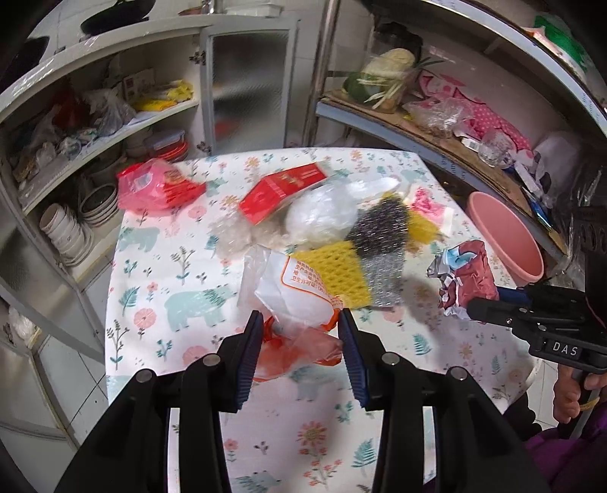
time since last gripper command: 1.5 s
(1) From where this photo was taken, how far away is the white-and-orange plastic bag located at 294,303? Use centimetres.
Solution: 11.5
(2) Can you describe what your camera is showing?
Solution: A black gripper holds a plastic bag over a table with a floral and animal-print cover, strewn with bags and packaging, with kitchen shelves around it and another gripper at the right.
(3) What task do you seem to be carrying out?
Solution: I seem to be picking up bags and wrappers from a cluttered table.
(4) Along the viewing direction, how far away is point 258,339? Use centimetres.
Solution: 10.2
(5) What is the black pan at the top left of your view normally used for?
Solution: It is normally used for cooking food on a stove.
(6) Can you see whether point 317,95 or point 445,290 is farther from the camera?
Solution: point 317,95
(7) At what distance from the camera does point 359,220 appear? Use centimetres.
Solution: 22.0
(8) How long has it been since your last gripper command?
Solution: 1.5 s
